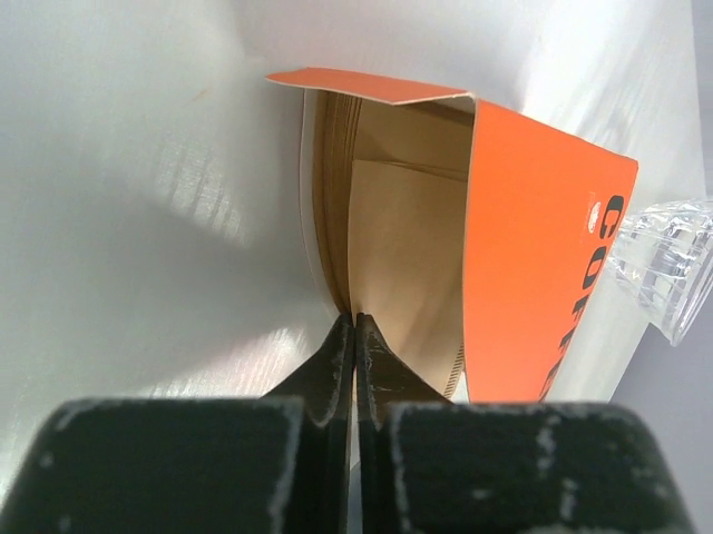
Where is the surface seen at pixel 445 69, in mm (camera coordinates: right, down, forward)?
(28, -66, 142)

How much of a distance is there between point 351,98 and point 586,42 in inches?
6.03

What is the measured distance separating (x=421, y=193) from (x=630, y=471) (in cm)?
13.3

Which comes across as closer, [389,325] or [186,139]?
[186,139]

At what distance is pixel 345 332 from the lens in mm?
124

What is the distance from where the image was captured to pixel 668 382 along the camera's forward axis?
0.845 m

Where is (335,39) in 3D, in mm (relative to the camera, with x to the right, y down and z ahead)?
(-6, -58, 109)

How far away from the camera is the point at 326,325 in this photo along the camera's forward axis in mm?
146

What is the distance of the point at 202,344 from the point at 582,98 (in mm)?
222

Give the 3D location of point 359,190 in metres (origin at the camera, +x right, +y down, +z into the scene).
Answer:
(0.000, -0.025, 0.136)

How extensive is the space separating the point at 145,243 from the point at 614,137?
0.979ft

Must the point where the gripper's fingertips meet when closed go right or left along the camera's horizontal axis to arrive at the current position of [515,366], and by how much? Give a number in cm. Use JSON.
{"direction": "right", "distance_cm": 5.0}

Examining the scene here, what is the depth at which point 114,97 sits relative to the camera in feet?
0.256

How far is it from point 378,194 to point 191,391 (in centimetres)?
8.1

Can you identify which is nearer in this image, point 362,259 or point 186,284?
point 186,284

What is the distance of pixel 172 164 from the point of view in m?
0.090

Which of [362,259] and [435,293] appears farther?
[435,293]

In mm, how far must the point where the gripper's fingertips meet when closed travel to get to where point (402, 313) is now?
28

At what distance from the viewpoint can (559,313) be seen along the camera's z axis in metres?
0.151

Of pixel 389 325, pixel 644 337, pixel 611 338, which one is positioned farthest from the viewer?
pixel 644 337

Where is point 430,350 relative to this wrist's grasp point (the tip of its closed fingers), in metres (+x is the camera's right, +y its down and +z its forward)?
(0.033, 0.018, 0.044)

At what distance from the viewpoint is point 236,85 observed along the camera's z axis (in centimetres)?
9.3

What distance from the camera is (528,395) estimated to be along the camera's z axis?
154mm

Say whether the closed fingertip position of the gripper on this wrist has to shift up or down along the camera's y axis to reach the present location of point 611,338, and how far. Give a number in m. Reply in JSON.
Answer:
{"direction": "down", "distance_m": 0.074}

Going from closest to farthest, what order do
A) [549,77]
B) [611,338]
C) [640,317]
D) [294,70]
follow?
[294,70] < [549,77] < [611,338] < [640,317]

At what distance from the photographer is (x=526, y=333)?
132 mm
